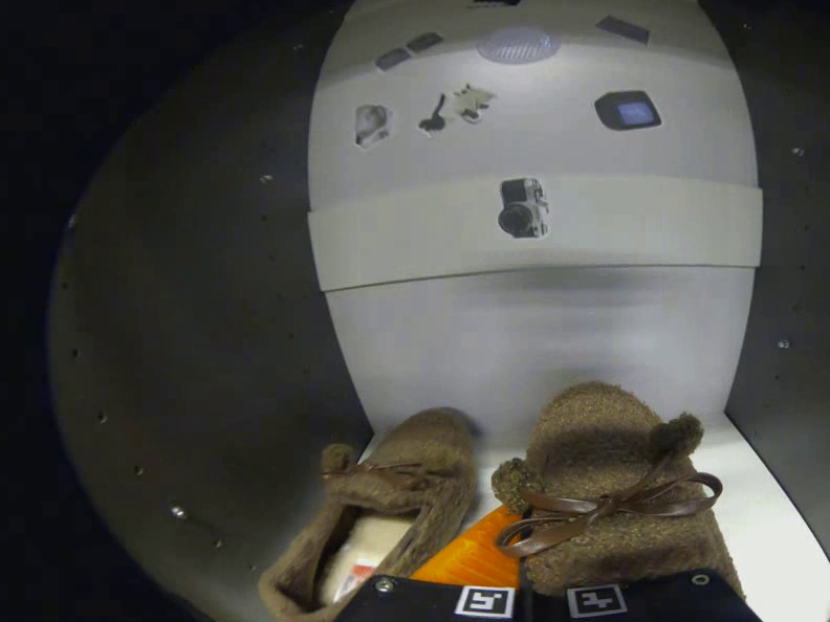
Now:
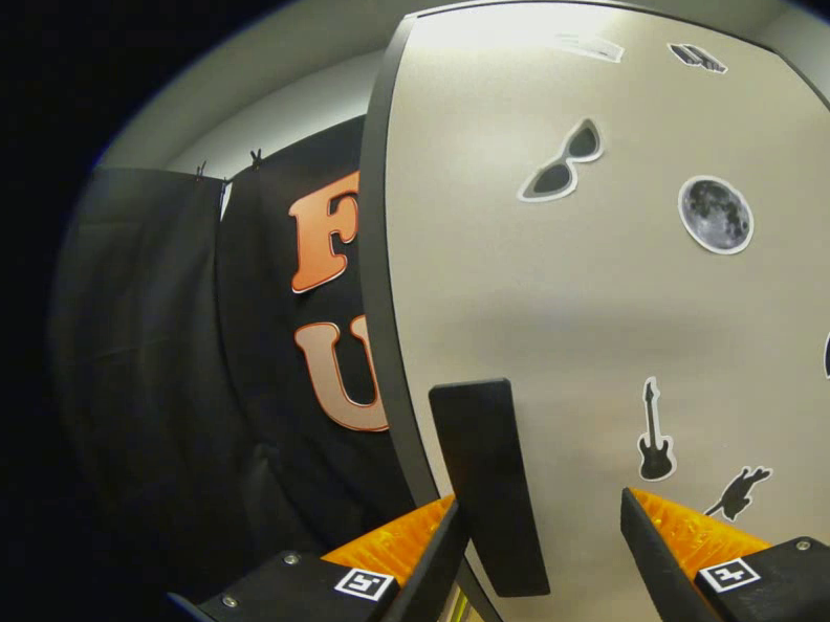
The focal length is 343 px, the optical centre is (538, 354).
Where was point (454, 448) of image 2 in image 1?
moved
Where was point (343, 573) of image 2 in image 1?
on the gripper
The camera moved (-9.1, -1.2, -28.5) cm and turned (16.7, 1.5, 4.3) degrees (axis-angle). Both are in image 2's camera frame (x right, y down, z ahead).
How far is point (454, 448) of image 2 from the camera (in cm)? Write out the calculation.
In image 1: it moved, so can't triangulate
Depth ≈ 11.7 cm
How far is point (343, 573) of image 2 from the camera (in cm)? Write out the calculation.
In image 1: it moves with the camera, so can't triangulate
Depth ≈ 6.3 cm
